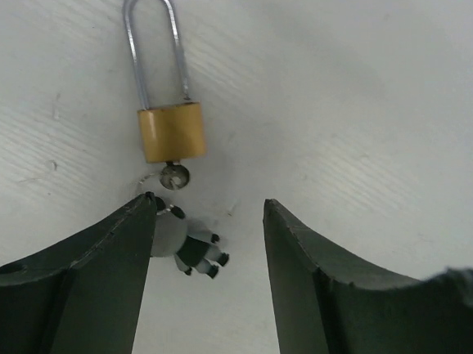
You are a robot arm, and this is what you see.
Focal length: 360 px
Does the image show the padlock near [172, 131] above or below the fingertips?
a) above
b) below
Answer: a)
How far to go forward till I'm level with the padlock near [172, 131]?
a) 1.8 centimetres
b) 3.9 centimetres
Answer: b)
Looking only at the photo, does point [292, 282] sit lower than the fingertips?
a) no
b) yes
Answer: b)
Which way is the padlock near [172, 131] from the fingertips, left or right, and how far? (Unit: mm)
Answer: Left by 18 millimetres.
